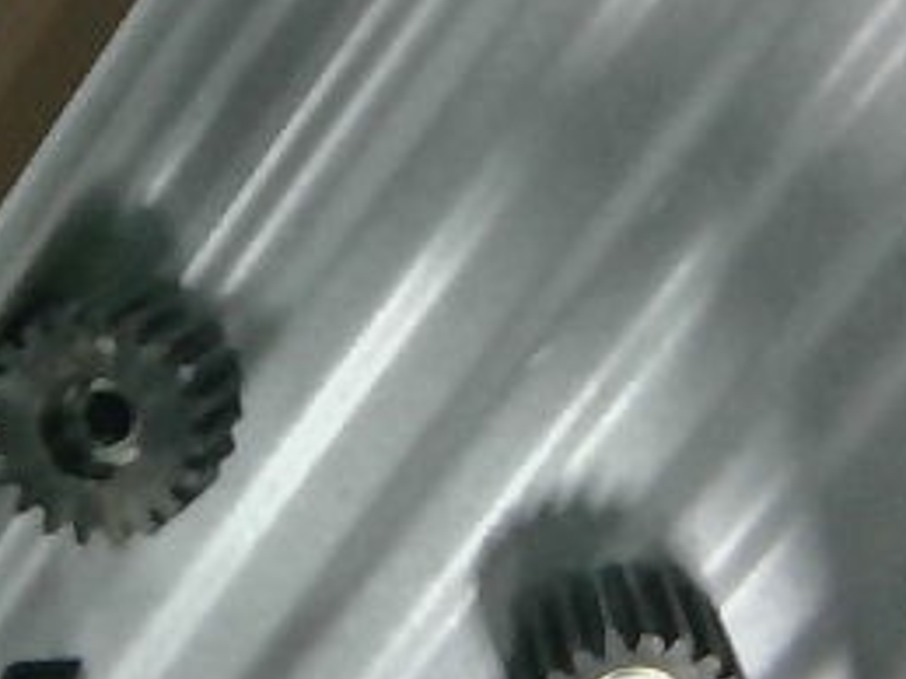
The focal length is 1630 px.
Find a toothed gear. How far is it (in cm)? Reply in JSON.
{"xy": [110, 400], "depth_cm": 14.3}
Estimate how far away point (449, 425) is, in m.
0.152
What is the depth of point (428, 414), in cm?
15.2
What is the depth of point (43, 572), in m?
0.156
